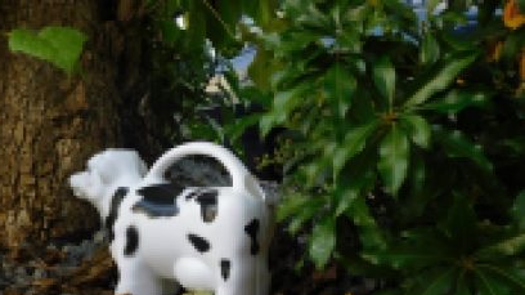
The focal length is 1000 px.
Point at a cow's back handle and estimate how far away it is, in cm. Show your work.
Pixel: (214, 152)
Endpoints: (161, 156), (256, 180)
Apparent span = sqrt((256 - 161)^2 + (180 - 156)^2) = 98 px
Physical span ≈ 12.0 cm
Depth = focal length * physical span / apparent span = 1000 * 12.0 / 98 = 122.4 cm
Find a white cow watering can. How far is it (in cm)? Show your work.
Pixel: (183, 227)
Endpoints: (72, 175), (268, 271)
Apparent span = sqrt((268 - 72)^2 + (271 - 175)^2) = 218 px
Physical span ≈ 26.7 cm
Depth = focal length * physical span / apparent span = 1000 * 26.7 / 218 = 122.5 cm
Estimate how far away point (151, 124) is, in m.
1.567
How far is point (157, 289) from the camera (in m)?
1.282
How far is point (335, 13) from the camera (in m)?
1.028
